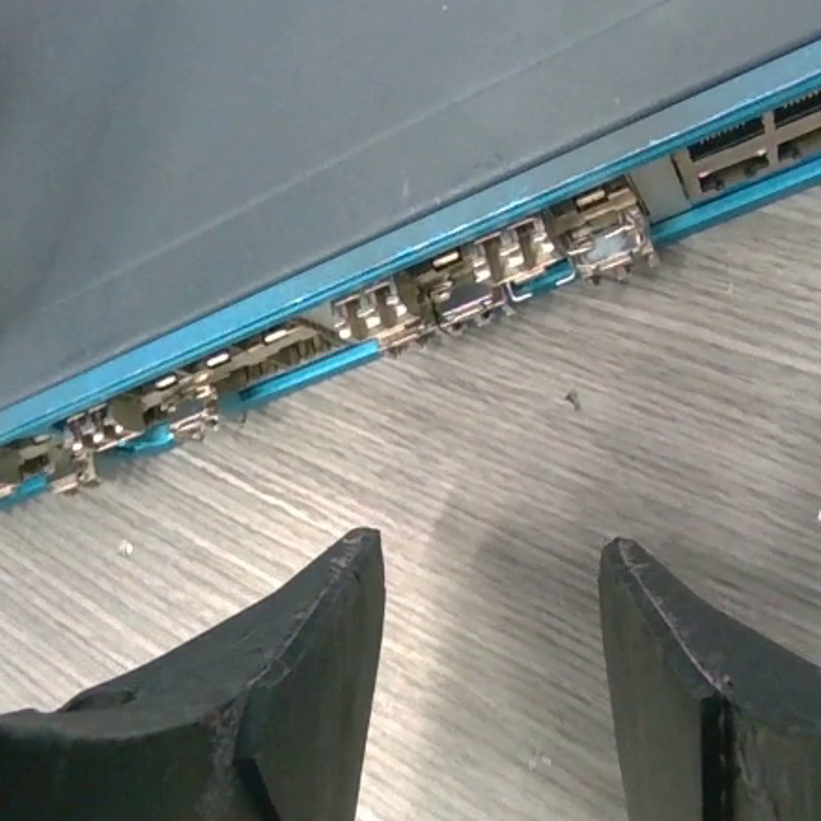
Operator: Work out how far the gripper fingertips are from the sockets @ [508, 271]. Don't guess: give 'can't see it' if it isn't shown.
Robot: around 2.0 inches
